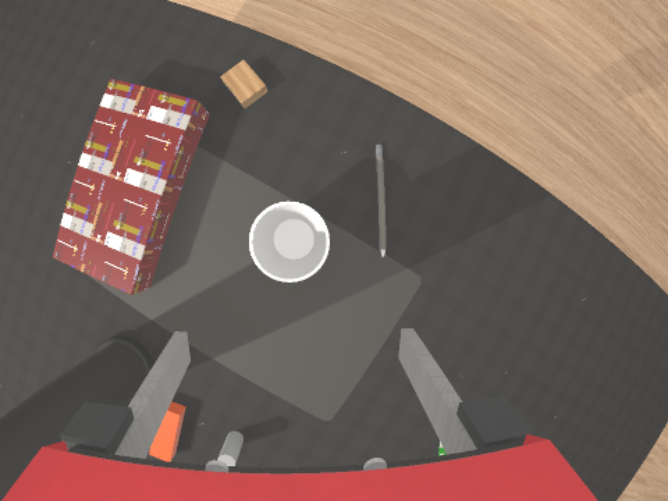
Along the viewing direction, how far away is the cup near (288,241)? [mm] Format: JSON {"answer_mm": 440}
Estimate the camera's range to the pen near (380,199). [mm] Format: JSON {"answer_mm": 439}
Now find how far the pen near (380,199) is from the cylinder near (231,448). [mm] Format: JSON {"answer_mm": 346}
How long would a straight line from the cup near (288,241) to the block near (244,84) be? [mm] Format: JSON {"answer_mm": 191}
Determine the distance from point (664,324) to the box near (128,184). [mm] Format: JSON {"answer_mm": 827}
From the camera, how far is the box near (128,184)? [mm] Format: JSON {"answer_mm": 376}
